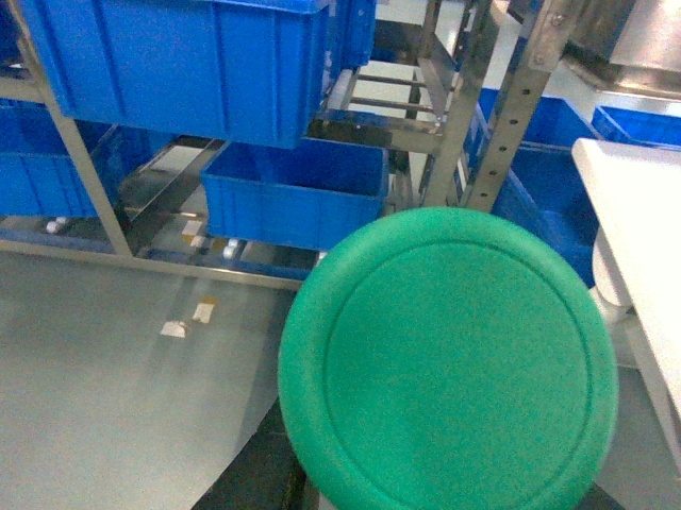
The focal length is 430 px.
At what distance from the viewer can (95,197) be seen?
85.1 cm

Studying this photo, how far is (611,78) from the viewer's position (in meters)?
0.510

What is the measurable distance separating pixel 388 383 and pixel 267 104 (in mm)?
504

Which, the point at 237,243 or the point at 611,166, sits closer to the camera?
the point at 611,166

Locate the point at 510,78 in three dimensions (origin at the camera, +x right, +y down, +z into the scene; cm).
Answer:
(24.4, -28.2, 63.9)

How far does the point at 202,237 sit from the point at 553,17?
113.0cm

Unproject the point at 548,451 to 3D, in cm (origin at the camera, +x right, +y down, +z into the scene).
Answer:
(3.0, 2.8, 6.3)

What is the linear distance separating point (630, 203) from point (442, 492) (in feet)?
1.772

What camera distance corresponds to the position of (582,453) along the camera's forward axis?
62 millimetres

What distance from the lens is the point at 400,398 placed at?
0.066 m

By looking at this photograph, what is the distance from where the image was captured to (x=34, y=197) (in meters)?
0.997

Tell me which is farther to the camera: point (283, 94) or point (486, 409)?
point (283, 94)

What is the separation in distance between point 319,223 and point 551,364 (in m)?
0.945

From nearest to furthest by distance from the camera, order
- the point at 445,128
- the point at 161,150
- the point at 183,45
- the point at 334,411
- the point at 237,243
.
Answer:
1. the point at 334,411
2. the point at 183,45
3. the point at 445,128
4. the point at 237,243
5. the point at 161,150

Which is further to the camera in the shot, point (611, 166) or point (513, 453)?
point (611, 166)

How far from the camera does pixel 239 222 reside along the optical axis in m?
1.017

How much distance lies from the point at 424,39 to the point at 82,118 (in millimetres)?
933

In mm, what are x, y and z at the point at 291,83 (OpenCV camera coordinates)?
(-67, -212, 494)

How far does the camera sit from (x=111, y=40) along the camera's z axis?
0.481 meters

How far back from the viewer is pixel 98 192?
0.843 m

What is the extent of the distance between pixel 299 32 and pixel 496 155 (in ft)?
1.347

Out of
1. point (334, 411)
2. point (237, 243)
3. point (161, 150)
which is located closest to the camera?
point (334, 411)

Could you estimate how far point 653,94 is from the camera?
520 mm
